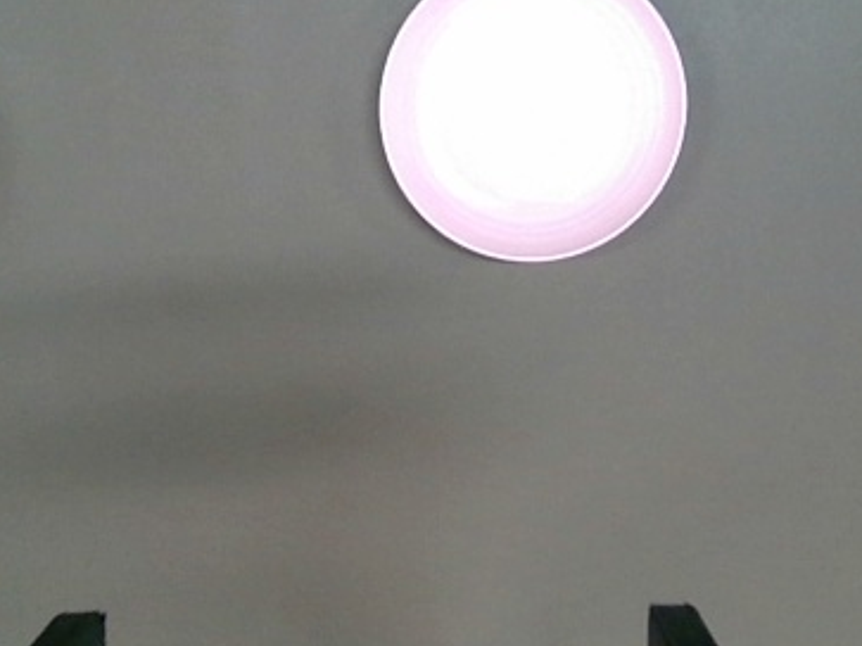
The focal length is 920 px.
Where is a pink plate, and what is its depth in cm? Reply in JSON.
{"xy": [533, 81], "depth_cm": 60.8}
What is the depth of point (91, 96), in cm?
61.6
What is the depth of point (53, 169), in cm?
62.5
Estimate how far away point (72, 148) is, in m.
0.62
